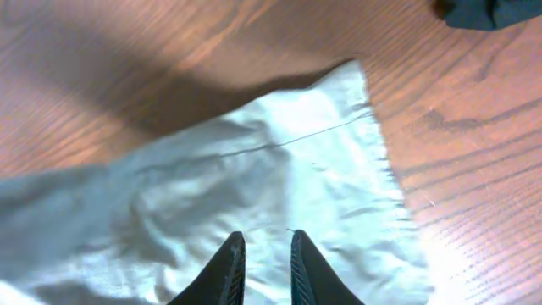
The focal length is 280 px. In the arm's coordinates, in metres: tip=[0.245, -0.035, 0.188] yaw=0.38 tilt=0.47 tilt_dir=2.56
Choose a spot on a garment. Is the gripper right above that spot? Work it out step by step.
Garment: at (486, 15)
Spot straight below the gripper: (322, 175)
Error right in the picture ≈ 0.127 m
Error up in the picture ≈ 0.134 m
Picture right, in the arm's axes = (cos(yaw), sin(yaw)) = (cos(0.38), sin(0.38)) = (0.929, 0.371)
Picture up, in the arm's axes = (-sin(yaw), cos(yaw)) = (-0.371, 0.929)
Move = error right × picture right + error up × picture up = 0.127 × (0.929, 0.371) + 0.134 × (-0.371, 0.929) = (0.068, 0.172) m
Goal = tip + move = (0.245, -0.035) + (0.068, 0.172) = (0.313, 0.137) m
Distance to move = √(0.068² + 0.172²) = 0.185 m
Lined up (within 0.02 m)? 0.185 ≥ 0.02, so no
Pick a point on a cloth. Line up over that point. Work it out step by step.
Cloth: at (115, 228)
Spot straight below the gripper: (322, 175)
Error right in the picture ≈ -0.277 m
Error up in the picture ≈ -0.084 m
Picture right, in the arm's axes = (cos(yaw), sin(yaw)) = (cos(0.38), sin(0.38)) = (0.929, 0.371)
Picture up, in the arm's axes = (-sin(yaw), cos(yaw)) = (-0.371, 0.929)
Move = error right × picture right + error up × picture up = -0.277 × (0.929, 0.371) + (-0.084) × (-0.371, 0.929) = (-0.226, -0.181) m
Goal = tip + move = (0.245, -0.035) + (-0.226, -0.181) = (0.019, -0.216) m
Distance to move = √((-0.226)² + (-0.181)²) = 0.290 m
Lined up to begin with (within 0.02 m)? 0.290 ≥ 0.02, so no
